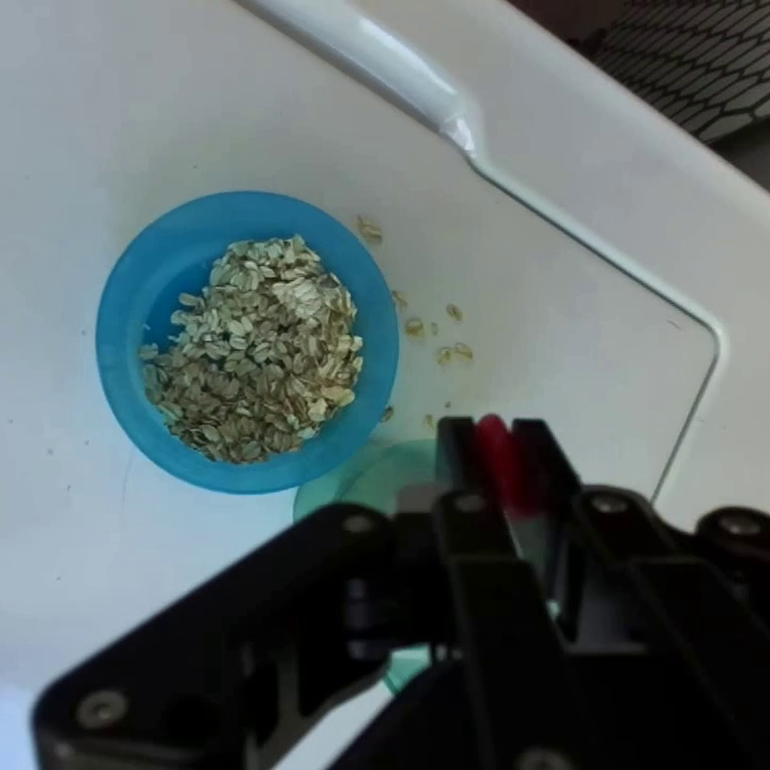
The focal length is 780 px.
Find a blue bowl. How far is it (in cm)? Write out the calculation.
Position in the image: (163, 265)
Edge pixels: (210, 196), (283, 487)
Size in the image = √((283 - 210)² + (487 - 196)²) = 300 px
True size ≈ 12.4 cm
Distance = focal length · true size / size in the image = 780 · 12.4 / 300 = 32.2 cm
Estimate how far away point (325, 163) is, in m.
0.36
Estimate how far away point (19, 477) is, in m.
0.33
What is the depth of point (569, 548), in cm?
12.9
